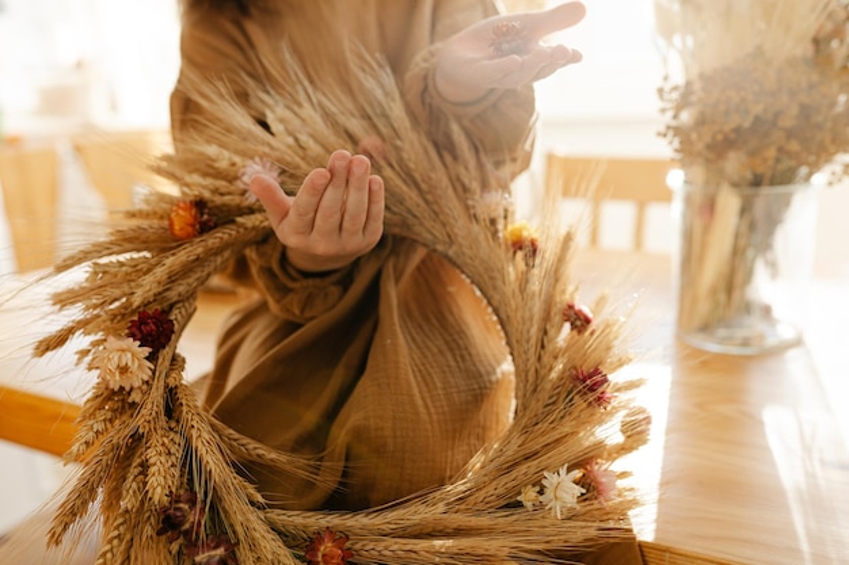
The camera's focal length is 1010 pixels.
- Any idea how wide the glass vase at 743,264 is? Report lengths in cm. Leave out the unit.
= 17.0
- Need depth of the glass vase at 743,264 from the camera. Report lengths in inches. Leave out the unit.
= 49.5
